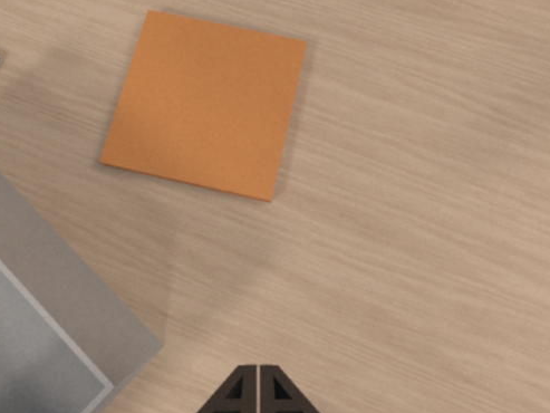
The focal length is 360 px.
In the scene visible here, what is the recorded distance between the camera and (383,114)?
0.19 m

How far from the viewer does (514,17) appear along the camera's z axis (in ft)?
0.67

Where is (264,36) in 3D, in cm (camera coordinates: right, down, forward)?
(-0.6, -9.1, 19.0)

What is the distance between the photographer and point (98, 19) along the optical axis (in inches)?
7.70

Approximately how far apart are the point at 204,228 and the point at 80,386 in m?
0.09

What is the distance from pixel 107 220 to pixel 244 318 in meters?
0.09

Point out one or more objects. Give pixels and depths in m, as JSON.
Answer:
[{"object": "tile", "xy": [205, 105], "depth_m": 0.182}]

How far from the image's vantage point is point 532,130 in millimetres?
195

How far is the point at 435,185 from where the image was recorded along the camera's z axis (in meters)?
0.19

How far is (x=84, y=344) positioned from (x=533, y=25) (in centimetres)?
26.8

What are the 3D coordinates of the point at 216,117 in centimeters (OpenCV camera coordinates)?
(-3.0, -4.5, 18.1)

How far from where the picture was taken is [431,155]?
0.19m

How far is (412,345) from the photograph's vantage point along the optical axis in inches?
6.84

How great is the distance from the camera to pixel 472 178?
0.619 feet
